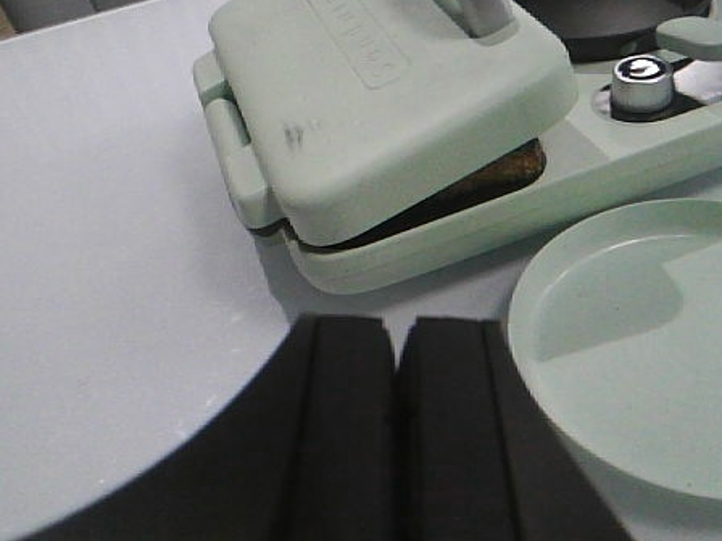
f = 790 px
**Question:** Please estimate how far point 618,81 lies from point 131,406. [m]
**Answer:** 0.317

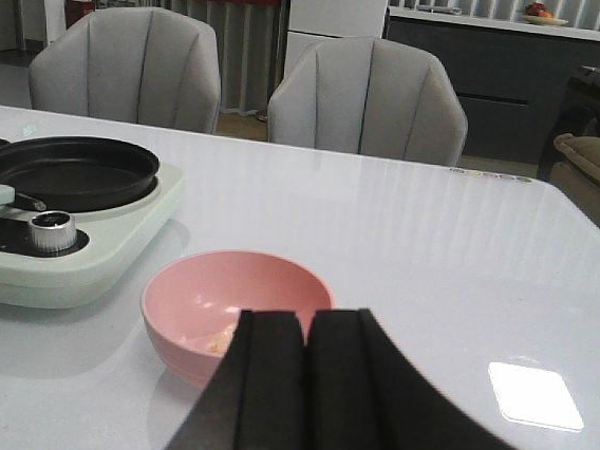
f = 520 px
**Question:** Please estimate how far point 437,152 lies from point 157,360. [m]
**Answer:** 0.999

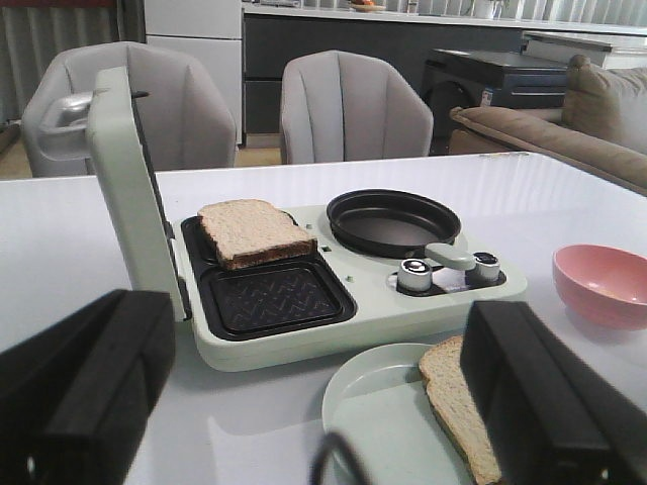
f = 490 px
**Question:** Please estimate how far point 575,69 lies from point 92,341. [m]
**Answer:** 2.162

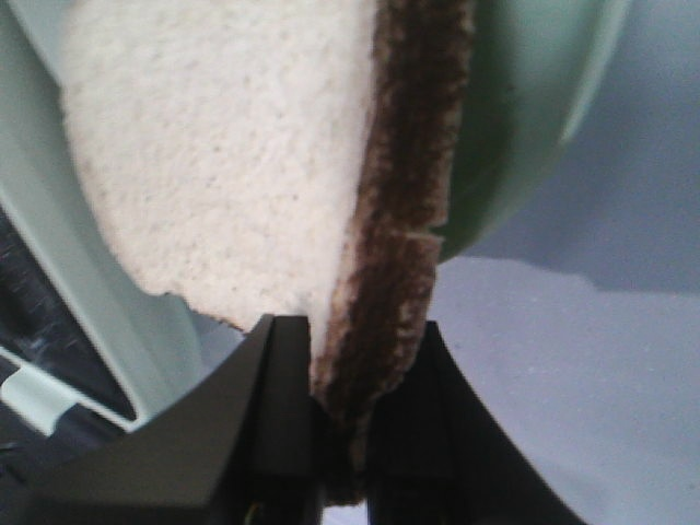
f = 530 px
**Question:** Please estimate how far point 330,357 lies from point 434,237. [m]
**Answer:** 0.025

